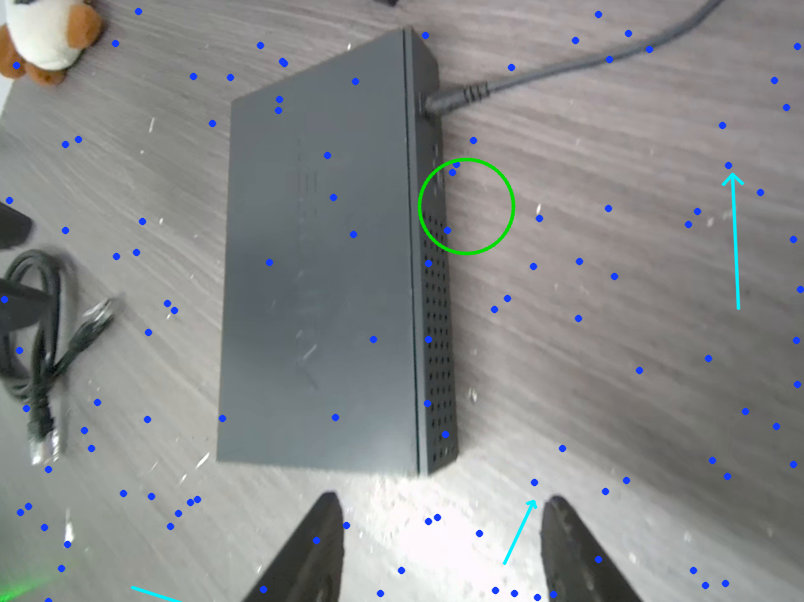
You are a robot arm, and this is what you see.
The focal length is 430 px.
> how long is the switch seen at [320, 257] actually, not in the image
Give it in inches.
6.2
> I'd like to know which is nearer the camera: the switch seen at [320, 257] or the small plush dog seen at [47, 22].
switch
